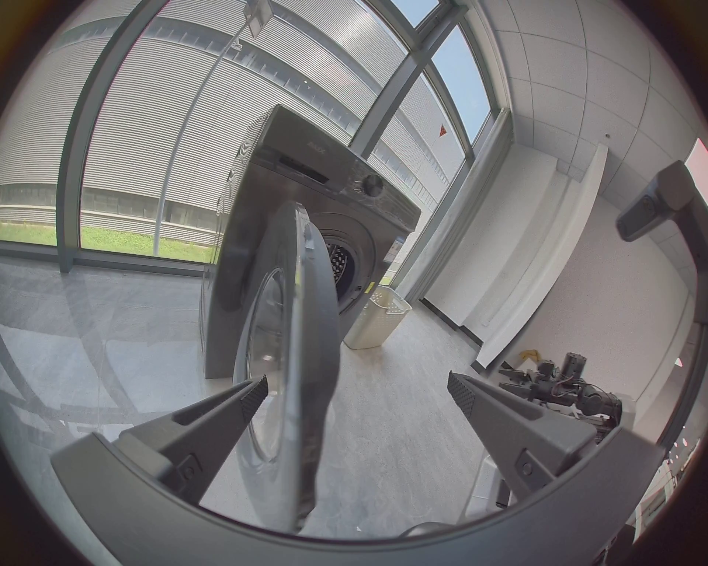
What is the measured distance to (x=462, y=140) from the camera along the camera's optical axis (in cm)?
160.5

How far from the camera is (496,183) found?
6.837 feet

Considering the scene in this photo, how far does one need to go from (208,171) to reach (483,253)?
292.7 centimetres

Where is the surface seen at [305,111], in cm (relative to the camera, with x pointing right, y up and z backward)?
(-26.0, 94.4, -81.4)

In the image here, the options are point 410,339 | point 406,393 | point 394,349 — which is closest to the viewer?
point 406,393

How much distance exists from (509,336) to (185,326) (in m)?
2.472

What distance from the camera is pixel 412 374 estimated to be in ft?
3.874

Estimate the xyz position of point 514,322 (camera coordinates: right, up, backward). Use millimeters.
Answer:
(1602, -403, -1526)

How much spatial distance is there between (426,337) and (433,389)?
73.3cm

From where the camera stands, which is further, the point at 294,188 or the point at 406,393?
the point at 406,393

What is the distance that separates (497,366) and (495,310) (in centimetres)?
92.7

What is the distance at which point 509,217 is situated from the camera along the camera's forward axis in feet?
6.628

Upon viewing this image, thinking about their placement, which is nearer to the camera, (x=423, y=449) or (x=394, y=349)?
(x=423, y=449)

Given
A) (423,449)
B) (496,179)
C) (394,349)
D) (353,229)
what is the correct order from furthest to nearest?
(496,179) → (394,349) → (423,449) → (353,229)

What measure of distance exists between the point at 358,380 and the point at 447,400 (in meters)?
0.692

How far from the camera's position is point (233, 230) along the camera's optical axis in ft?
1.135

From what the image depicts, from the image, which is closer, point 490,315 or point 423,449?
point 423,449

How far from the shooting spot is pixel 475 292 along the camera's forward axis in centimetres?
233.7

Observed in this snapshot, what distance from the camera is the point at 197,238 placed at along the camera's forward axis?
88.8 centimetres

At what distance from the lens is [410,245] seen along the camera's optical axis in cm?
230.4

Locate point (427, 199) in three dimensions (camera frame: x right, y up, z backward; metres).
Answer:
(0.804, 0.904, -1.893)

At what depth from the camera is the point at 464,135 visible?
153.2 cm

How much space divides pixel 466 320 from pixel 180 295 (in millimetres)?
3129
